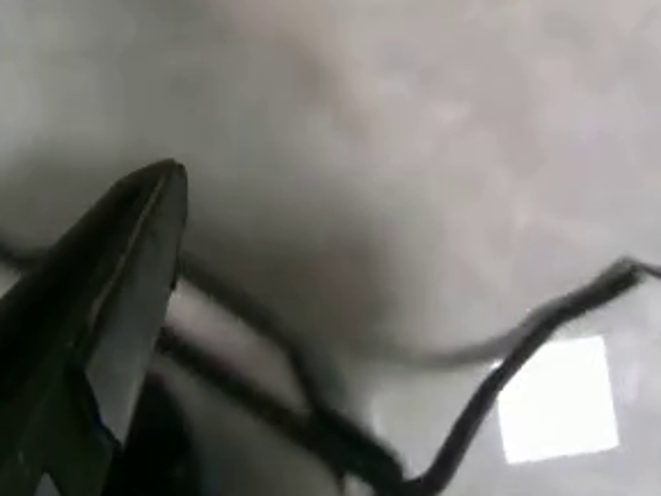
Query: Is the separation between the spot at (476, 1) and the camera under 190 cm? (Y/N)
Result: Y
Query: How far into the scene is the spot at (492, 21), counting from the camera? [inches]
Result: 30.6 in
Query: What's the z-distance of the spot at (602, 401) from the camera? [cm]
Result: 79.6 cm
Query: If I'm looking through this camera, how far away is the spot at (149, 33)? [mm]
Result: 824 mm
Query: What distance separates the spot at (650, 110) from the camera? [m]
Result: 0.770 m
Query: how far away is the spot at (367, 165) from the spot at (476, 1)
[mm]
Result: 214 mm
